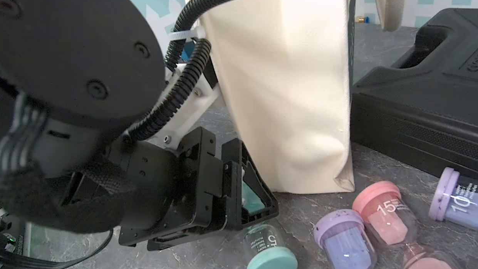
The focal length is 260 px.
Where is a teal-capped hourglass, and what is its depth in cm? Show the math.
Position in the image: (270, 260)
Edges: (251, 258), (294, 254)
Size in pixels = √((294 - 251)² + (258 - 254)²) = 43 px
Physical size ≈ 3.6 cm
Distance from the camera = focal length × physical size / size in pixels = 260 × 3.6 / 43 = 21.8 cm
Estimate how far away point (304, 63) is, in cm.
20.1
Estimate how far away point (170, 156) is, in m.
0.18
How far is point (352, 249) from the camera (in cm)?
19.7
